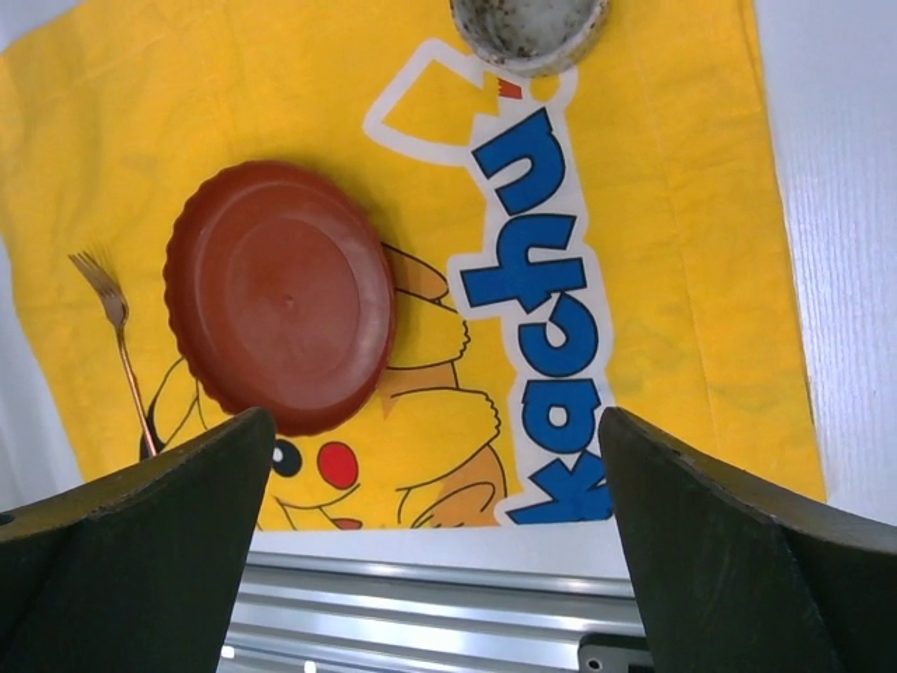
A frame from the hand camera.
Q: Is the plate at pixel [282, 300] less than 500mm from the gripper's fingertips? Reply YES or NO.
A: YES.
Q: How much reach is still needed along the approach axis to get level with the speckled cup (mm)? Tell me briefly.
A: 209mm from the fingertips.
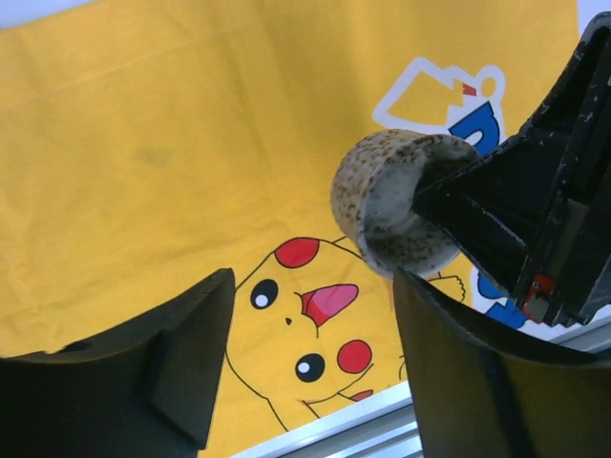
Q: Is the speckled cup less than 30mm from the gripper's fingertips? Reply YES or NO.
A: NO.
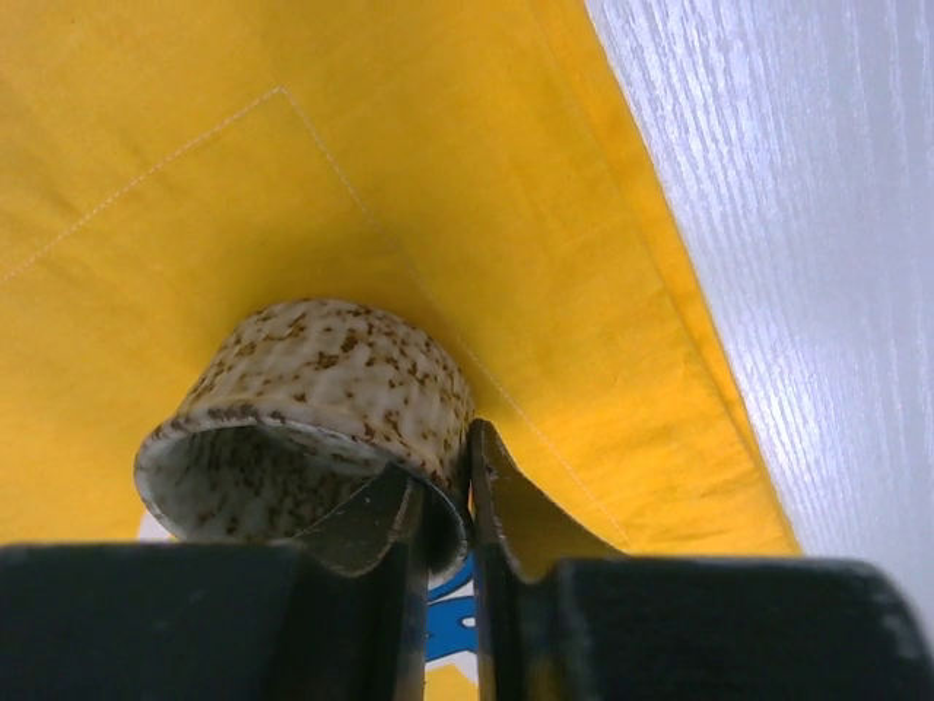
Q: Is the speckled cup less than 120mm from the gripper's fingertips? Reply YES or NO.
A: YES.
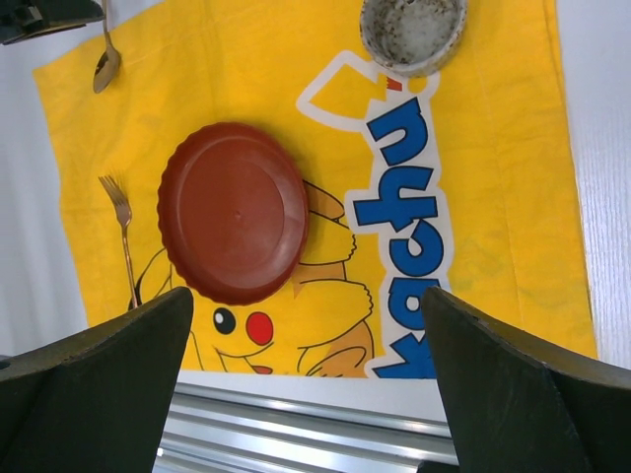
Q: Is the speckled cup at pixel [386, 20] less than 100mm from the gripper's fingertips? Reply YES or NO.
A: NO.
